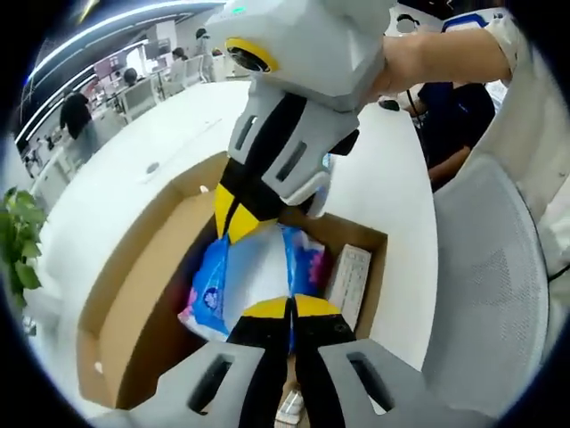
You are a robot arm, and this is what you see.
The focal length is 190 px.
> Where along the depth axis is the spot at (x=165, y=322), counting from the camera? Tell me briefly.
The distance from the camera to the spot at (x=165, y=322) is 11.5 centimetres.
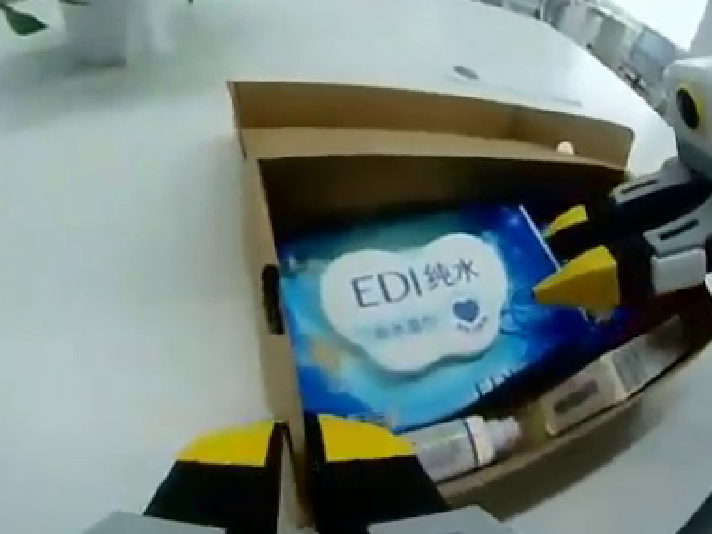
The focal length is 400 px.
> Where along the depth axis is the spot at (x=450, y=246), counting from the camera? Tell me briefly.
The distance from the camera to the spot at (x=450, y=246) is 22.9 centimetres.
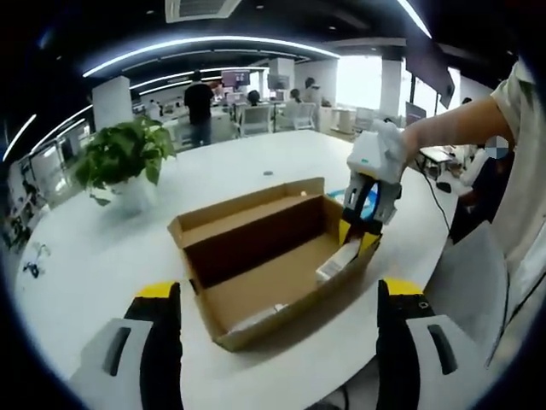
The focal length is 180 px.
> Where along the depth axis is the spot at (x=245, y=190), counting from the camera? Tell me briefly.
The distance from the camera to the spot at (x=245, y=190) is 56.1 centimetres.
